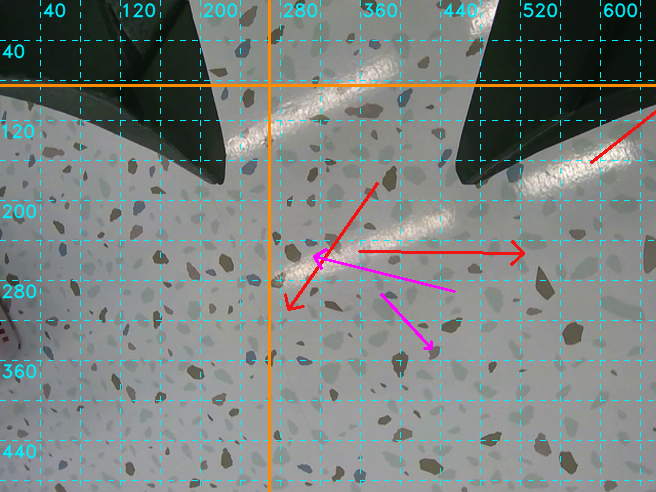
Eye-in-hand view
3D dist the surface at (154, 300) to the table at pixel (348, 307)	21.2 centimetres
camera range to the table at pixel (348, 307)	36.3 centimetres
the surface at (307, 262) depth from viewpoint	36.7 centimetres
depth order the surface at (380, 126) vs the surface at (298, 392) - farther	the surface at (298, 392)
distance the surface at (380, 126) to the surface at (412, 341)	18.6 centimetres
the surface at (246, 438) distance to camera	42.0 centimetres
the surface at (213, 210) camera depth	38.7 centimetres
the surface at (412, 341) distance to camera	35.0 centimetres
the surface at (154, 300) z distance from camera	42.5 centimetres
